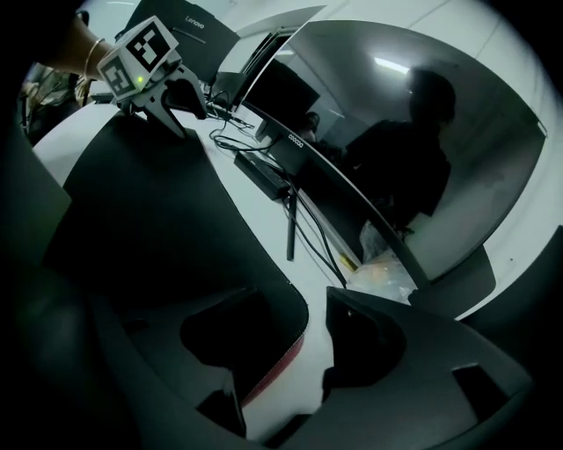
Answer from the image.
[request] What distance separates the surface at (186, 160) from the camera?
Options: 76.3 centimetres | 17.9 centimetres | 37.0 centimetres
[reply] 17.9 centimetres
[request] Relative to the camera, is the surface at (248, 179) nearer than the surface at (300, 305)?
Options: No | Yes
[reply] No
[request] The surface at (266, 278) and the surface at (265, 276): distance? Measure in cm.
[reply] 0.2 centimetres
[request] Please compute the straight-line distance between the surface at (288, 322) and the surface at (300, 305).
Options: 4.3 centimetres | 12.0 centimetres | 2.6 centimetres | 7.2 centimetres
[reply] 2.6 centimetres
[request] In this image, is the surface at (266, 278) over 20 centimetres away from the camera?
Options: No | Yes
[reply] No
[request] How much more distant than the surface at (265, 276) is the surface at (318, 247)?
Options: 5.2 centimetres | 9.1 centimetres
[reply] 9.1 centimetres
